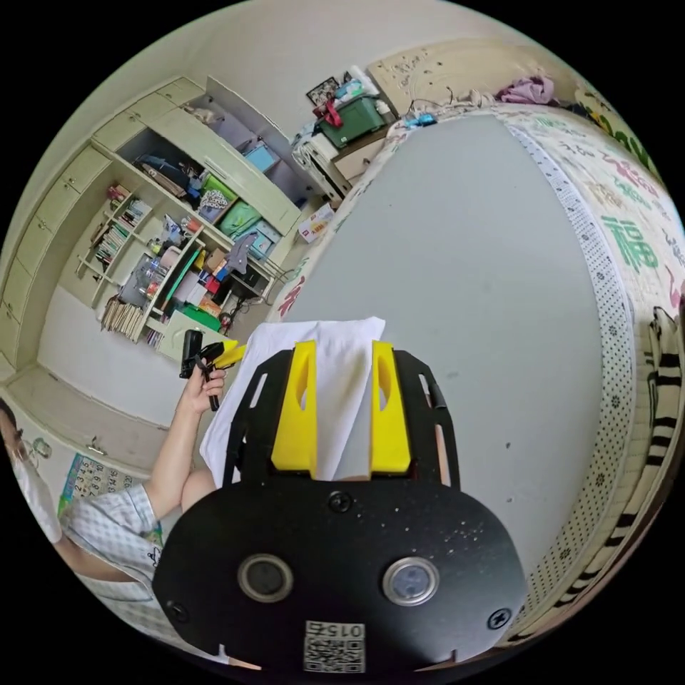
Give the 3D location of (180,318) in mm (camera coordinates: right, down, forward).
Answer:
(-2010, -404, 2116)

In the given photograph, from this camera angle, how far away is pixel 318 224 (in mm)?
2398

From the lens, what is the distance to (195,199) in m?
1.907

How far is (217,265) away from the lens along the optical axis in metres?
2.383

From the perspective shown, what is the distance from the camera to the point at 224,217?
2.252 m

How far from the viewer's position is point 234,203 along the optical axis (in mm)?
2242

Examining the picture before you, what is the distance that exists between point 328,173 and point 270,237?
4.461 feet

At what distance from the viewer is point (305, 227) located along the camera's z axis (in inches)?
97.62

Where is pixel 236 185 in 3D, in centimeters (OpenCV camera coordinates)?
(-144.4, -235.3, 209.9)

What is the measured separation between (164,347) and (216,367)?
90.01 inches

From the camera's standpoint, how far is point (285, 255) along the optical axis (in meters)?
2.966

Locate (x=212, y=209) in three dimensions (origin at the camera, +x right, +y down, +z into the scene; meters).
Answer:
(-1.712, -1.919, 2.047)

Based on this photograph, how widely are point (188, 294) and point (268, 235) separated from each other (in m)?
1.536

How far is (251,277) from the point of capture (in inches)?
100.63

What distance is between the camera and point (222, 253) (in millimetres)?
2368
